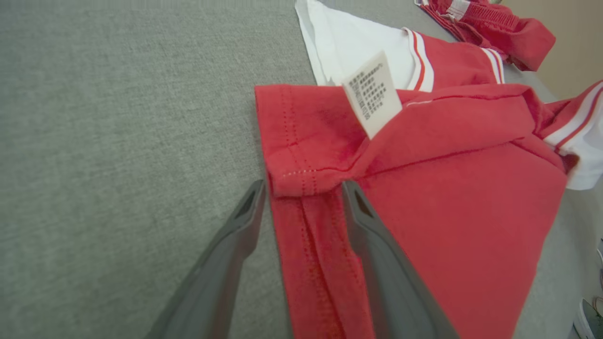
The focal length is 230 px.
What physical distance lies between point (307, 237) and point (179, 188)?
0.06m

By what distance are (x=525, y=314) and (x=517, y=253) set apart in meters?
0.04

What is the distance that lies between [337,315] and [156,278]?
0.220ft

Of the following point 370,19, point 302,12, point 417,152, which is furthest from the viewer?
point 370,19

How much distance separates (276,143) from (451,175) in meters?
0.10

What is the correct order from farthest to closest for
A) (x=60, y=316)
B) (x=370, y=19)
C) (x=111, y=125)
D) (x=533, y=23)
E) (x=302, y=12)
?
(x=533, y=23), (x=370, y=19), (x=302, y=12), (x=111, y=125), (x=60, y=316)

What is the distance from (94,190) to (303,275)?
0.276 ft

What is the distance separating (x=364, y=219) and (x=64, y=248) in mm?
99

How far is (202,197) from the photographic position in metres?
0.09

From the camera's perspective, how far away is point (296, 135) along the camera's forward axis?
0.375ft

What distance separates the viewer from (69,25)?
0.11 metres

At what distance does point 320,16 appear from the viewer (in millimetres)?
185

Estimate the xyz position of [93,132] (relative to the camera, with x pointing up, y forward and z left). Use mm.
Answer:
(13, 90, 83)

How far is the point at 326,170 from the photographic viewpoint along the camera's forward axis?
0.10 meters

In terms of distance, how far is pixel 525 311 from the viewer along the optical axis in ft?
0.42

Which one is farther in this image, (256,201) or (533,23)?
(533,23)

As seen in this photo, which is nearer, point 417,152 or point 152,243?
point 152,243

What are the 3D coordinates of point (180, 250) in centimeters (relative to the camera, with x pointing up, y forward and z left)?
(-3.1, 8.2, 4.3)

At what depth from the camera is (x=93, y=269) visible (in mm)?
71

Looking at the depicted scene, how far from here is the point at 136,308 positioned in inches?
2.80

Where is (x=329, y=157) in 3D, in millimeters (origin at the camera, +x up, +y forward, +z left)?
(3, 111, -14)

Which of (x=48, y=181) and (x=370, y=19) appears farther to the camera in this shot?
(x=370, y=19)

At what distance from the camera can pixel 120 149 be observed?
9.1cm
